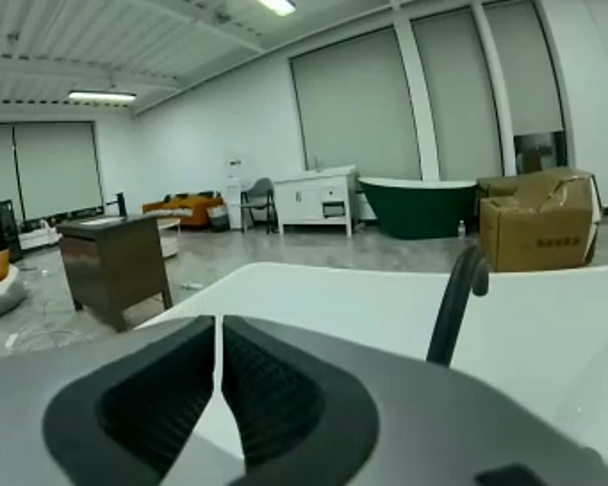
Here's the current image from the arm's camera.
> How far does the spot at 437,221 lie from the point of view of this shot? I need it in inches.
Estimated at 112.2 inches.
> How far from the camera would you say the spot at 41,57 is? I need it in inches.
I'd say 69.9 inches.
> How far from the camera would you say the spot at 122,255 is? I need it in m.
That's 1.421 meters.
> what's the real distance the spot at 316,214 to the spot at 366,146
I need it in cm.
Around 116.0 centimeters, point to point.
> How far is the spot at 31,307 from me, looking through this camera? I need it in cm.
I'd say 165.3 centimeters.
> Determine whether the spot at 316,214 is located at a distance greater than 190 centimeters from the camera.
Yes.
